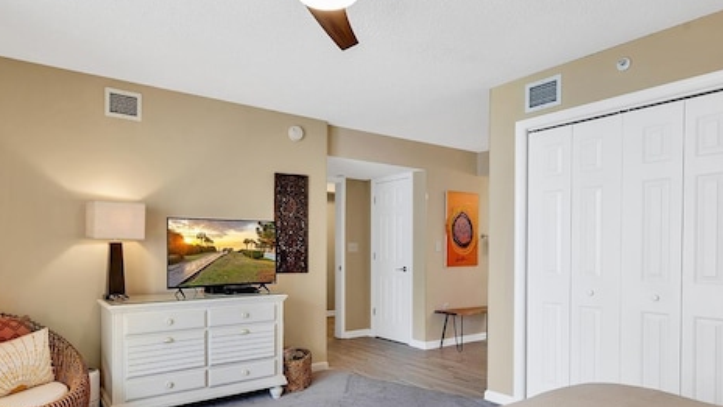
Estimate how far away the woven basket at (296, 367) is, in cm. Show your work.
Edge pixels: (296, 347), (298, 391)
Physical span: about 36.4 cm
Span in pixels = sqrt((298 - 296)^2 + (391 - 347)^2) = 44 px
Focal length: about 470 px
Distance = focal length * physical span / span in pixels = 470 * 36.4 / 44 = 388.8 cm
